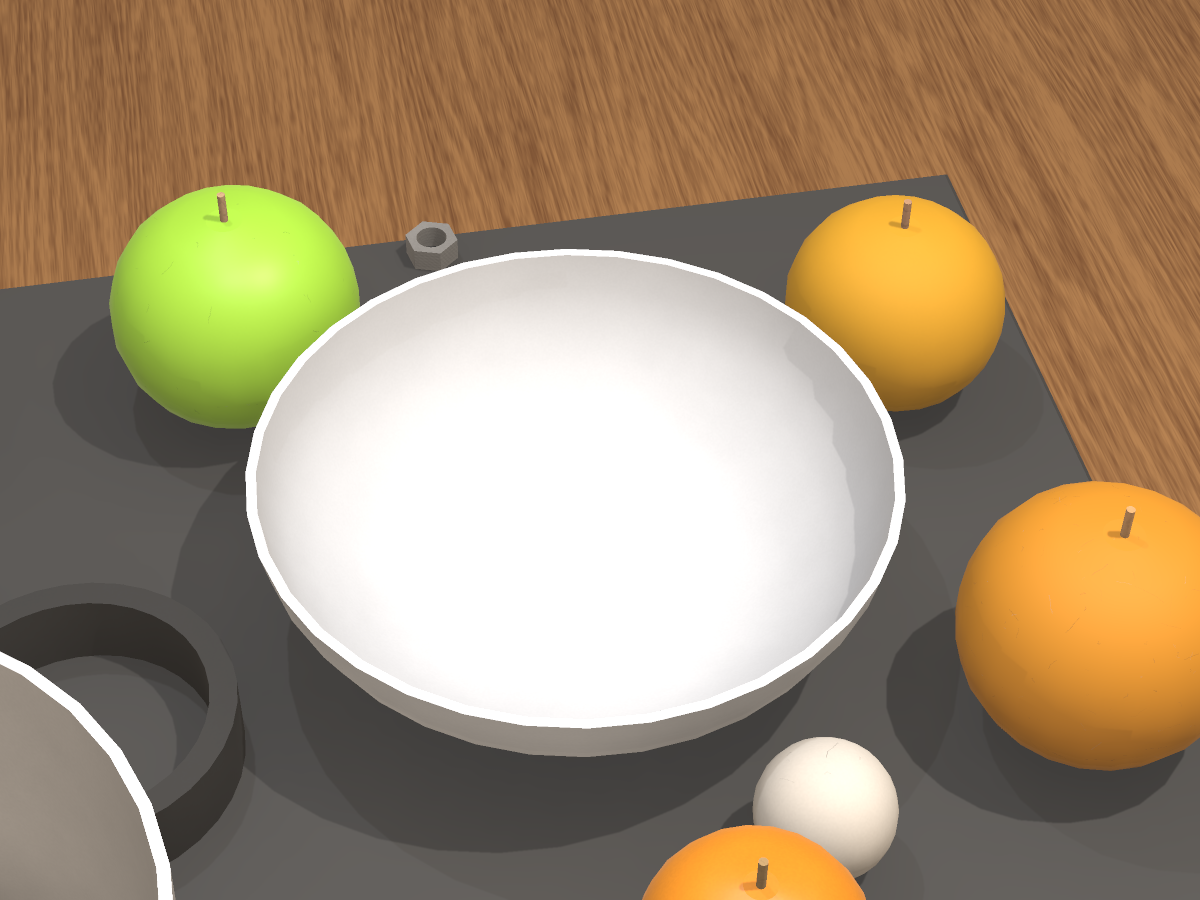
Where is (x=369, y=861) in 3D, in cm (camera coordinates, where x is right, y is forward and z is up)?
(-6.4, 65.9, -11.4)

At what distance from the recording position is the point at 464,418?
29.83 inches

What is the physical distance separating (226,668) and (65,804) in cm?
9.7

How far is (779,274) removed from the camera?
32.74 inches

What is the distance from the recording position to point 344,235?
191.6 centimetres

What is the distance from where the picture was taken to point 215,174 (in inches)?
77.47

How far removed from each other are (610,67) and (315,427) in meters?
1.39

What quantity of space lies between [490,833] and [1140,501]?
0.668 ft

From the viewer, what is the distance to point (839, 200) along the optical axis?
33.86 inches

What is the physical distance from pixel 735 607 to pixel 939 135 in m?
1.36

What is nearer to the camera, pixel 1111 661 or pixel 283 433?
pixel 1111 661

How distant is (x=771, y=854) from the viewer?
594 millimetres

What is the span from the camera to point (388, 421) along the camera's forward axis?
0.75m

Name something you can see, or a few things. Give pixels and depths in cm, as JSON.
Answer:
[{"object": "nut", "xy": [431, 238], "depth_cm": 83.8}]

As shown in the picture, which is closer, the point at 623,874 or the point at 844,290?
the point at 623,874

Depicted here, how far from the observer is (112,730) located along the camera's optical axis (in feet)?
2.26

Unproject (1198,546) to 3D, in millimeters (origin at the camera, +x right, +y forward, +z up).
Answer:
(164, 648, -26)
